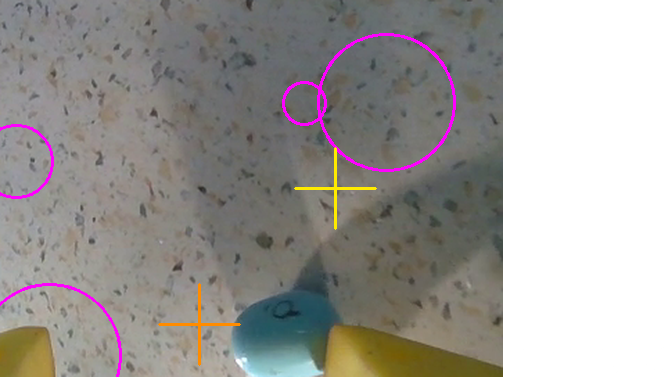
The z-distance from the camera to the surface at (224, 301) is 120 millimetres.
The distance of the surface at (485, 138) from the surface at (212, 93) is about 51 millimetres.
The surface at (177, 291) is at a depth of 125 millimetres.
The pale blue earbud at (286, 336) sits 101 millimetres from the camera.
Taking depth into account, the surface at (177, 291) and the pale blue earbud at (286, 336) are 33 millimetres apart.
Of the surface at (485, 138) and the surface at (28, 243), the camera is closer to the surface at (485, 138).
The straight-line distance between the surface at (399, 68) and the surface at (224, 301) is 60 millimetres.
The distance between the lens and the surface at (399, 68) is 96 millimetres.
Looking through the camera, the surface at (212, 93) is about 113 millimetres away.
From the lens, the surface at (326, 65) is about 101 millimetres away.
